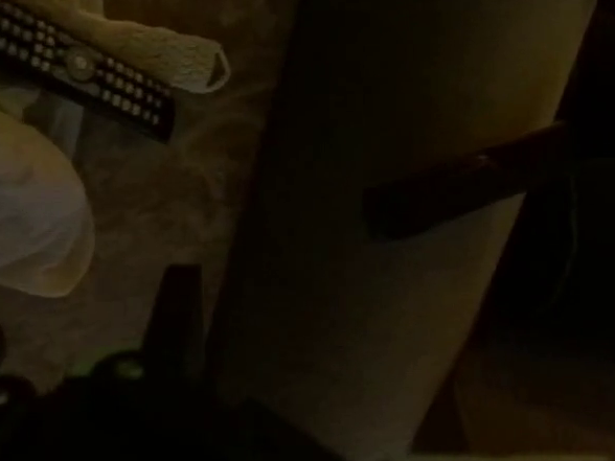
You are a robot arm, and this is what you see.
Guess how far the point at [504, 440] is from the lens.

74.5cm

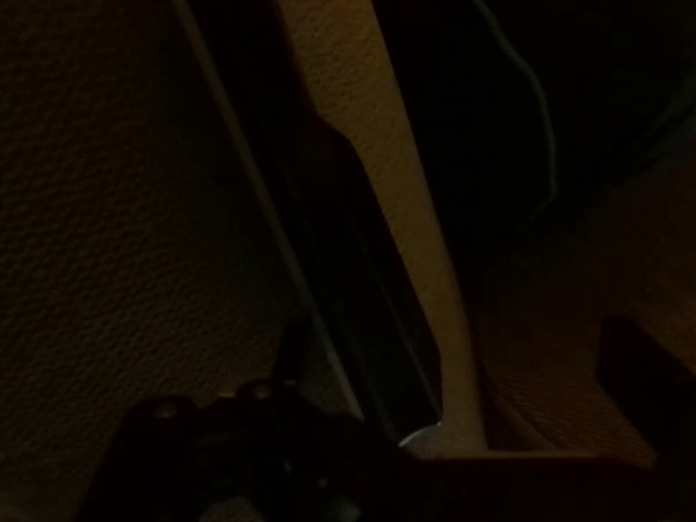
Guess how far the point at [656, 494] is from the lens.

7.5cm

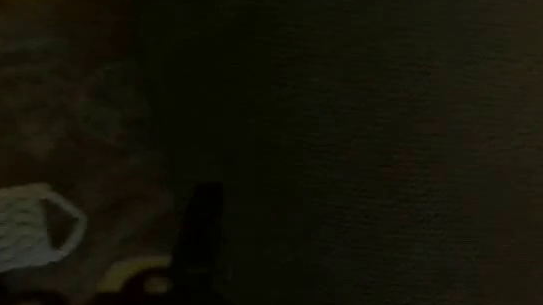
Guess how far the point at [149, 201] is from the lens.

44.0cm

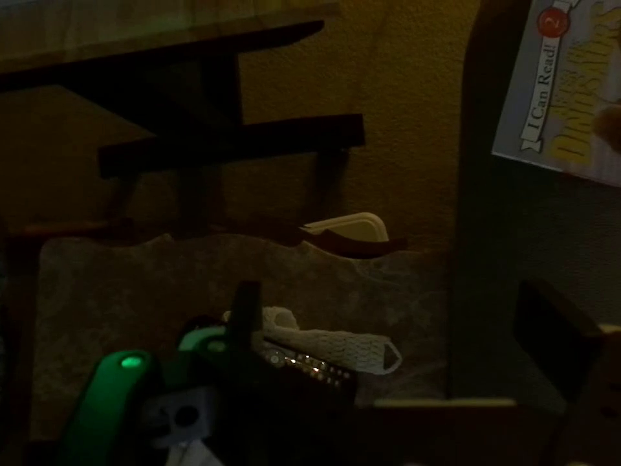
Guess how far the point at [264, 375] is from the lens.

9.7cm

